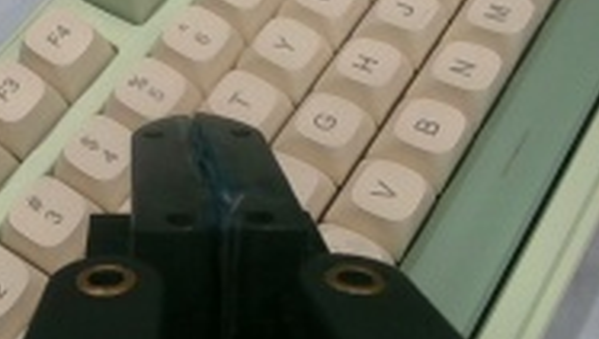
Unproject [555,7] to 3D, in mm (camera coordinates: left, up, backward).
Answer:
(-60, 39, -187)

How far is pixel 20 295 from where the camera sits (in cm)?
13.0

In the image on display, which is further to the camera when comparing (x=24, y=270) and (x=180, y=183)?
(x=24, y=270)

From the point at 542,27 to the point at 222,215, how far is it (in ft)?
0.399

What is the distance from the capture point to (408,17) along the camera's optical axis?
0.577 ft

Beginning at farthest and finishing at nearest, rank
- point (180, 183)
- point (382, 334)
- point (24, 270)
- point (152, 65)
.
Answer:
point (152, 65)
point (24, 270)
point (180, 183)
point (382, 334)

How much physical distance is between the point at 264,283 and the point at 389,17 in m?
0.104

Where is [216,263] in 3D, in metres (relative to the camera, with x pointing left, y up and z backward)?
(0.011, -0.012, -0.088)

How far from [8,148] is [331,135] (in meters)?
0.073

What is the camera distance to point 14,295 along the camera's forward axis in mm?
130

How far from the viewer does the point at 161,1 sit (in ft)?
0.586

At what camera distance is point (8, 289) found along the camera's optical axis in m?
0.130

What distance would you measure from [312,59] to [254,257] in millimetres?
90

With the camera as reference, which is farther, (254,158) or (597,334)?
(597,334)

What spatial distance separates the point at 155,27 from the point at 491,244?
0.094 meters

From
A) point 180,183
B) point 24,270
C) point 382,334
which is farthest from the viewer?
point 24,270

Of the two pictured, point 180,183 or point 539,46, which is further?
point 539,46

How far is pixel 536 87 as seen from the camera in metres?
0.168

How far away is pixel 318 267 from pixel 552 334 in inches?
3.97

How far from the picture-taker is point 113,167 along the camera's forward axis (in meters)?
0.147

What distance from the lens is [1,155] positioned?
0.483ft

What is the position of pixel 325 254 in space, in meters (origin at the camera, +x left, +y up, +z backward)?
(-0.003, -0.010, -0.087)

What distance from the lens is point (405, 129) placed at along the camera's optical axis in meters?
0.159
